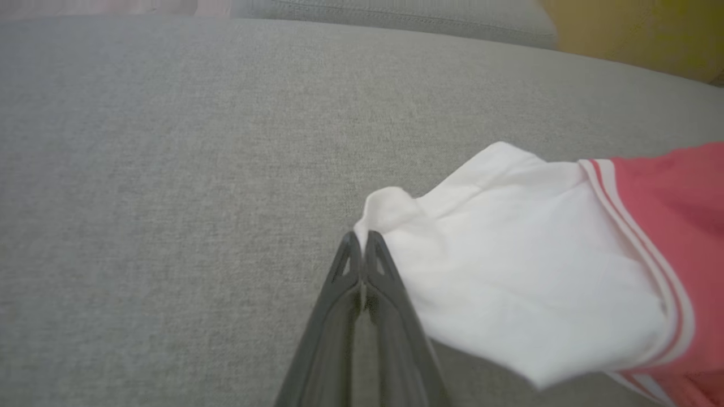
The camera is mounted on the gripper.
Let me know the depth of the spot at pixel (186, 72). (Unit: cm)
The spot at pixel (186, 72) sits about 17 cm away.
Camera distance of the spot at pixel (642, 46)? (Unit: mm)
Around 428 mm.
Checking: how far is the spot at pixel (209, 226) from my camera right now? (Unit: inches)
About 5 in from the camera.
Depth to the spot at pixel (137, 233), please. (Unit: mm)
Its depth is about 111 mm.
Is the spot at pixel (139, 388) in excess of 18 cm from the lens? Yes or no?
No
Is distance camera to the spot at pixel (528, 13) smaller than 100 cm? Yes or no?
Yes
